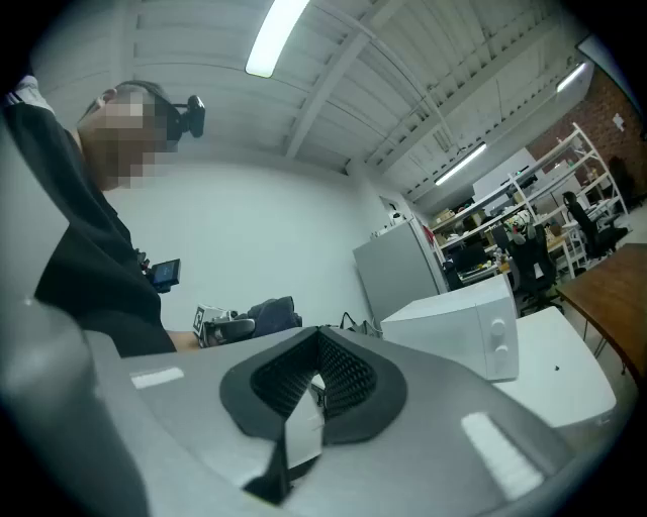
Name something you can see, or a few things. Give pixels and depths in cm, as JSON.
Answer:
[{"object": "microwave", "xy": [456, 326], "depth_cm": 33.6}]

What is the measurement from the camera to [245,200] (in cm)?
106.0

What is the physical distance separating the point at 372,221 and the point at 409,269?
0.94 metres

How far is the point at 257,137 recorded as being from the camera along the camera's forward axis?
1310 mm

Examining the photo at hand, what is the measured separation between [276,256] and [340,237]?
634 mm

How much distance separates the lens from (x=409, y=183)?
9.165ft

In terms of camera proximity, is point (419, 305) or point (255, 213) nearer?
point (419, 305)

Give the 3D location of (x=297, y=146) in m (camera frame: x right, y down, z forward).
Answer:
(-0.274, -1.130, 1.406)

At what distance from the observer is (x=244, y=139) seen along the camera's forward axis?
1.27 meters

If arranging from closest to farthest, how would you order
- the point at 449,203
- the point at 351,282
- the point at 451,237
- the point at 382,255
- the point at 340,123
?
the point at 382,255 → the point at 351,282 → the point at 340,123 → the point at 451,237 → the point at 449,203

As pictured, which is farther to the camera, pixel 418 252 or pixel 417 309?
pixel 418 252

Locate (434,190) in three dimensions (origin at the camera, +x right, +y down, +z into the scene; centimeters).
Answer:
(254.7, -147.4, 293.2)

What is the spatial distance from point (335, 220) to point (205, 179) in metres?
1.18

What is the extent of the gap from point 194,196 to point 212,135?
81.9 centimetres

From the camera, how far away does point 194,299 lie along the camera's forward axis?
66.5 cm

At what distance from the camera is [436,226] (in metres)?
2.62

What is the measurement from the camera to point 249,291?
841 mm

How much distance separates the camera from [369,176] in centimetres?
186.4
